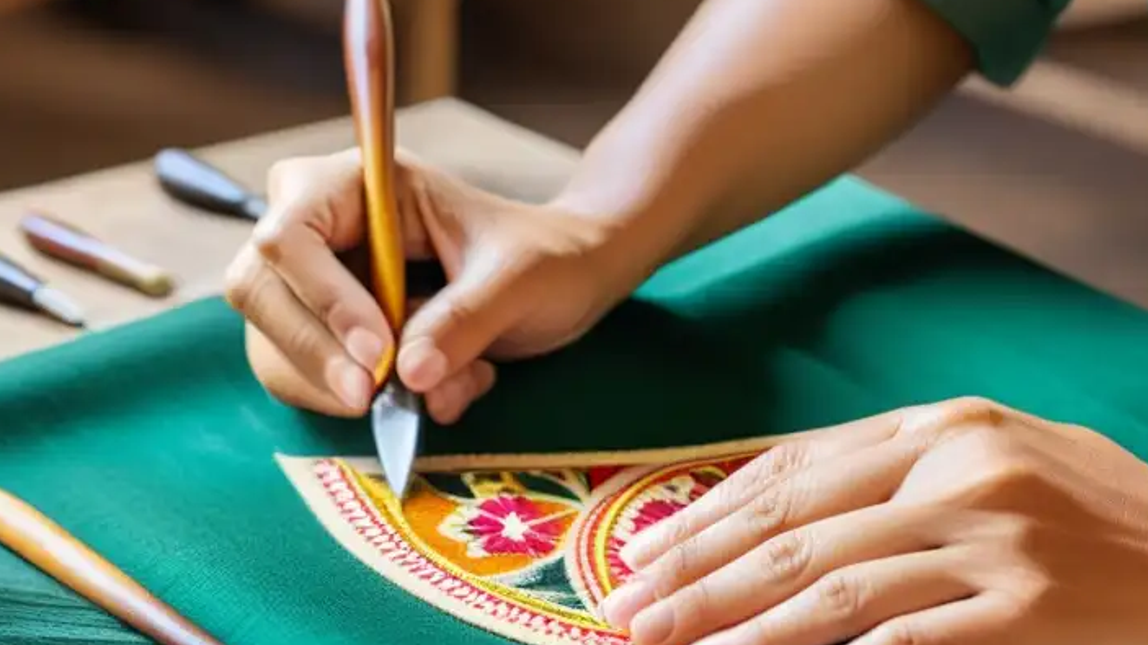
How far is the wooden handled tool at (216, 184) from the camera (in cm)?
106.9
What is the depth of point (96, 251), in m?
0.998
